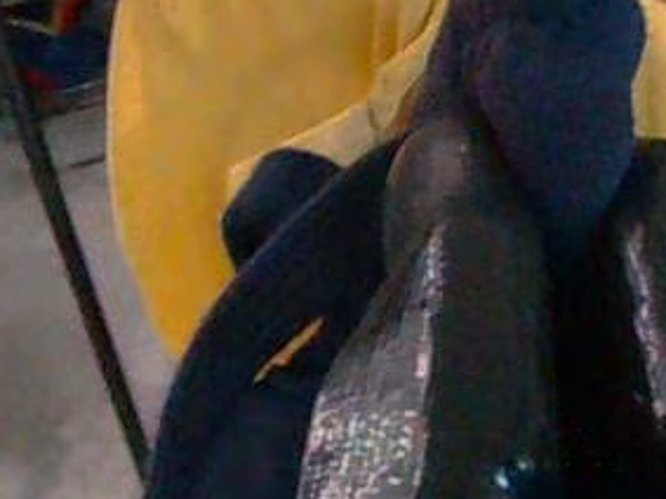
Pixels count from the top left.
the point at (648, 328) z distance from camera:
2.5 in
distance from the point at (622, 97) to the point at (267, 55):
6.7 in
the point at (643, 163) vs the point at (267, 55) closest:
the point at (643, 163)
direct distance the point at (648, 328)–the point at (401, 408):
0.7 in
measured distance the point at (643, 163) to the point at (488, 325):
1.0 in
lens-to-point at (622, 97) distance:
2.9 in
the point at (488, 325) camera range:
2.5 in
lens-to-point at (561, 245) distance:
2.9 in
